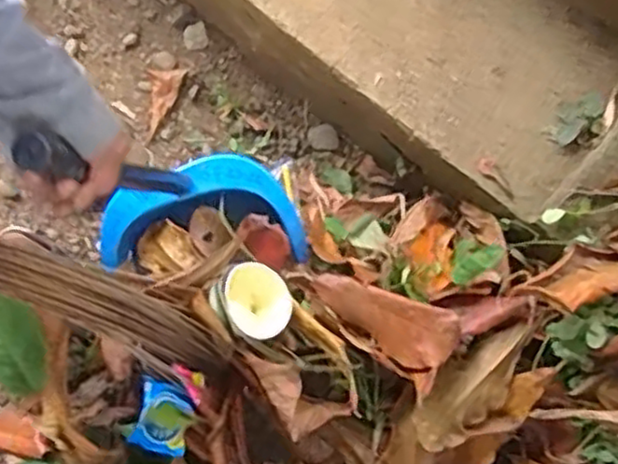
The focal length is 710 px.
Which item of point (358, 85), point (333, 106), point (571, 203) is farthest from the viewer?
point (333, 106)

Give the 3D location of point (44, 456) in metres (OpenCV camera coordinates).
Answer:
(-0.388, 0.328, 1.017)

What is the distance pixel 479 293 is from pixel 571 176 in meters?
0.195

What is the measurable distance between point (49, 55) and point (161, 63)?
0.743m

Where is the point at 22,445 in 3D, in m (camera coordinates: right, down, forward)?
(-0.426, 0.318, 1.034)

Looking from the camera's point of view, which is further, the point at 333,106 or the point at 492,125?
the point at 333,106

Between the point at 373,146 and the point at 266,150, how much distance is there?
0.590ft

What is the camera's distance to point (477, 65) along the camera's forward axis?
1032 millimetres

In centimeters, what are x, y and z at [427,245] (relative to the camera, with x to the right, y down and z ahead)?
(16.4, 1.9, 99.8)

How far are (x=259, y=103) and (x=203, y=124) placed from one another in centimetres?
10.2

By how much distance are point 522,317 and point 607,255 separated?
144 millimetres

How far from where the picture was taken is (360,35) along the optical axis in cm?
103.3

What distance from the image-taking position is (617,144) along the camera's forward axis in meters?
0.924

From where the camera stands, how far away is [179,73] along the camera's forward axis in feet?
4.011

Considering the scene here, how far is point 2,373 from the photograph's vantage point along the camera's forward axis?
99.8 cm

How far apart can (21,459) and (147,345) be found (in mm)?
317

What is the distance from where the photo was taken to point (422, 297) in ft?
3.124

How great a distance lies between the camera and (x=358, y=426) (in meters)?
1.019

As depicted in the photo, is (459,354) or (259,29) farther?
(259,29)

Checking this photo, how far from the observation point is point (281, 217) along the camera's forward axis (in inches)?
39.72

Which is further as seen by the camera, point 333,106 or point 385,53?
point 333,106

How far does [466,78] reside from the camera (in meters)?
1.027

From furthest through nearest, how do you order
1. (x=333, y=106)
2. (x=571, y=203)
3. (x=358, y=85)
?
(x=333, y=106) → (x=358, y=85) → (x=571, y=203)
